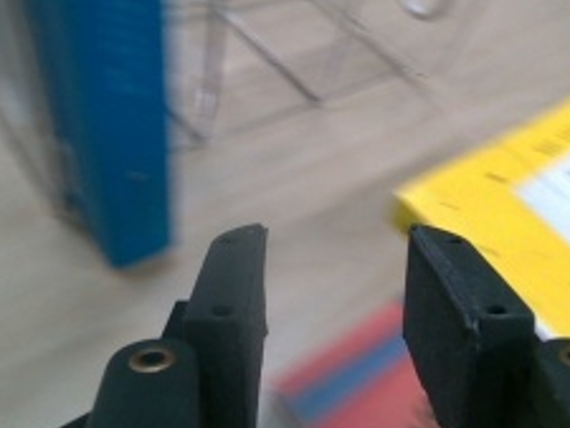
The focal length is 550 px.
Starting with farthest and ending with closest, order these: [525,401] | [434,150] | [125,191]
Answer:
1. [434,150]
2. [125,191]
3. [525,401]

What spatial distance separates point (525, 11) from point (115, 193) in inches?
16.66

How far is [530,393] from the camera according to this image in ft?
0.230

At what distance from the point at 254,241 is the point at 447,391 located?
0.131 feet

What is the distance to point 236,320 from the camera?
2.89 inches

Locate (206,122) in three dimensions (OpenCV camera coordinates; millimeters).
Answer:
(-41, -48, 292)

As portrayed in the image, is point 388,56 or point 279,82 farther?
point 388,56

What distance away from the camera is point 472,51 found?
1.335 feet

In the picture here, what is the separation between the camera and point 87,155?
0.175 metres

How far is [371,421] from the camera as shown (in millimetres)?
141

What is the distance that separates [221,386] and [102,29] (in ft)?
0.358

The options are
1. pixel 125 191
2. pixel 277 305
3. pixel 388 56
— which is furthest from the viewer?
pixel 388 56

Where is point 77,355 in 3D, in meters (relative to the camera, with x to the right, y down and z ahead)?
(-0.075, 0.051, 0.196)

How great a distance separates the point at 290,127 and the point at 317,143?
0.018m

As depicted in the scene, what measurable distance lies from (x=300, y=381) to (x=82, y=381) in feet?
0.293

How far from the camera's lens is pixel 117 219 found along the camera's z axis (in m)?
0.201

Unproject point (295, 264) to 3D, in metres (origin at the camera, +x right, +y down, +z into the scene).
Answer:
(0.004, 0.023, 0.245)

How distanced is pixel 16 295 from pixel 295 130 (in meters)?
0.164

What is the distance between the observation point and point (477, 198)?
19.0 centimetres

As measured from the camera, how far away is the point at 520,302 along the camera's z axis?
76 mm

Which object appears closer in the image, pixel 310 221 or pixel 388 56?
pixel 310 221

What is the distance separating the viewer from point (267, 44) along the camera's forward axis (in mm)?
353

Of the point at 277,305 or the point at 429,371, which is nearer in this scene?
the point at 429,371
